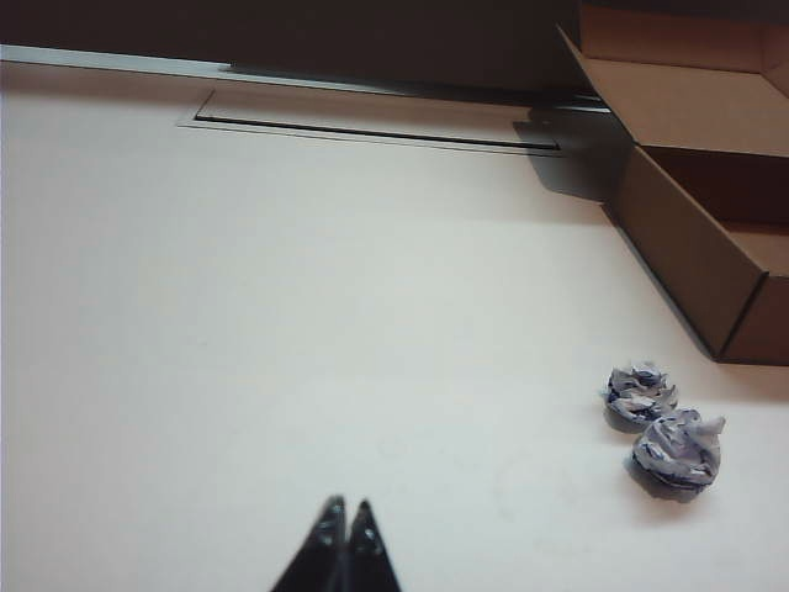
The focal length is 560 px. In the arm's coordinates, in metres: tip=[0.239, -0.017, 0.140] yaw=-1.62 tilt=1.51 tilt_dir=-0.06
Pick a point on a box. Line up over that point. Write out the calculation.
Box: at (692, 254)
Where the gripper would land: below the picture
Gap right in the picture ≈ 0.197 m
Gap up in the picture ≈ 0.260 m
Picture right, in the arm's axes = (cos(yaw), sin(yaw)) = (cos(-1.62), sin(-1.62)) = (-0.049, -0.999)
Picture up, in the arm's axes = (-sin(yaw), cos(yaw)) = (0.999, -0.049)
Move = gap right · picture right + gap up · picture up = 0.197 · (-0.049, -0.999) + 0.260 · (0.999, -0.049) = (0.250, -0.210) m
Target = tip + move = (0.239, -0.017) + (0.250, -0.210) = (0.489, -0.227) m
Distance to move = √(0.250² + (-0.210)²) = 0.326 m
Lined up already (within 0.02 m)? 0.326 ≥ 0.02, so no
